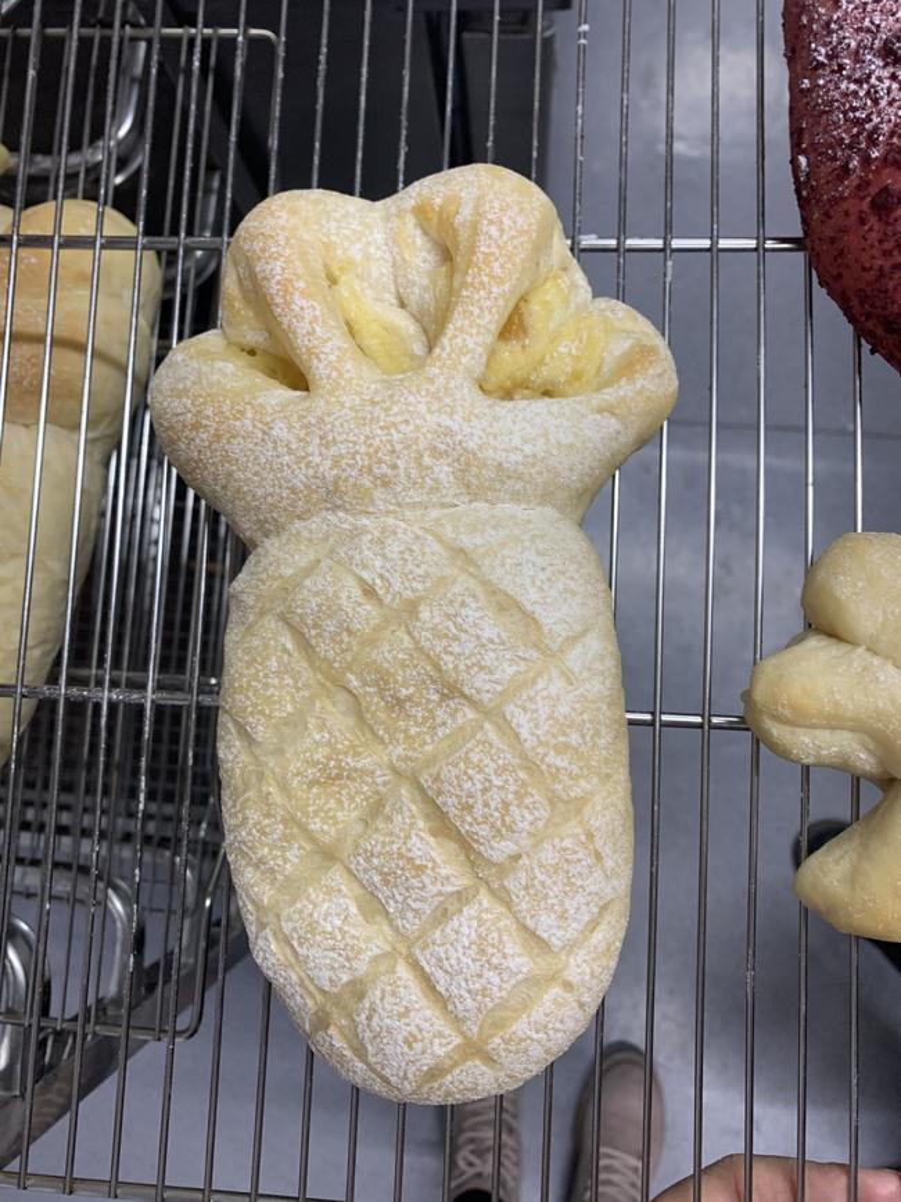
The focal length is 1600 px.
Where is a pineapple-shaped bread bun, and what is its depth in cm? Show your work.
Position in the image: (422, 623)
Opposite edges: (401, 193), (442, 1101)
Size in pixels = sqrt((442 - 401)^2 + (1101 - 193)^2) = 909 px
True size: about 20.0 cm
Distance from the camera = focal length * true size / size in pixels = 1600 * 20.0 / 909 = 35.2 cm
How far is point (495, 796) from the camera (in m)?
0.342
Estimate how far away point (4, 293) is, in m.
0.451
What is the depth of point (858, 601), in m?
0.352
